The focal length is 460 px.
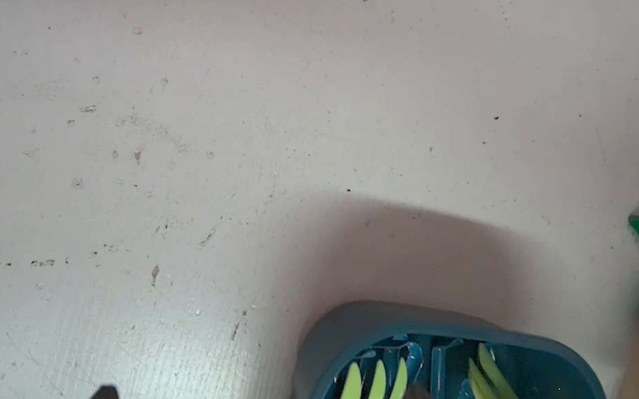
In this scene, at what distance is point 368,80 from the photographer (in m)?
0.277

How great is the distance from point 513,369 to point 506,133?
0.135 m

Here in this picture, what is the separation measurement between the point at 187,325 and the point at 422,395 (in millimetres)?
192

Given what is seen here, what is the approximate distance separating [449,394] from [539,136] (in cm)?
16.2

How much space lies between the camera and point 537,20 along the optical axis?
0.305 metres

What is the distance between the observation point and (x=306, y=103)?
26.7 cm

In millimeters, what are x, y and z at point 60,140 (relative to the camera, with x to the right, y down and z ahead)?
(-140, -30, 230)

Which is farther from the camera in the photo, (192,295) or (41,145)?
(192,295)

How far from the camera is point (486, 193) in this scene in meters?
0.309

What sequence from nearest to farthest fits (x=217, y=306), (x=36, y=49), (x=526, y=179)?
(x=36, y=49) → (x=217, y=306) → (x=526, y=179)

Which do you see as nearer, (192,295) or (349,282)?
(192,295)

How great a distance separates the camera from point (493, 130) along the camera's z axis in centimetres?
30.5

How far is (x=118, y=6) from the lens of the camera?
23.0 cm

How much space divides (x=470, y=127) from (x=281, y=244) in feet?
0.446

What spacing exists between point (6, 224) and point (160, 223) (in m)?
0.081

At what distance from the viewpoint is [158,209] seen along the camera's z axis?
0.819 ft

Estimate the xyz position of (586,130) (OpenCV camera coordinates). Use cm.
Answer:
(17.0, -4.4, 32.5)

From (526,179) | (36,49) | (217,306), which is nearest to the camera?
(36,49)

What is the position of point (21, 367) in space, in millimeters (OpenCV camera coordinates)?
(-163, 86, 239)

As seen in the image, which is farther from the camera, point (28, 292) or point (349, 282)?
point (349, 282)

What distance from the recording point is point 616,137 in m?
0.332

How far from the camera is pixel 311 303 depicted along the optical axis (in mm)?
283

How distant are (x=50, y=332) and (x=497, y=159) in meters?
0.281
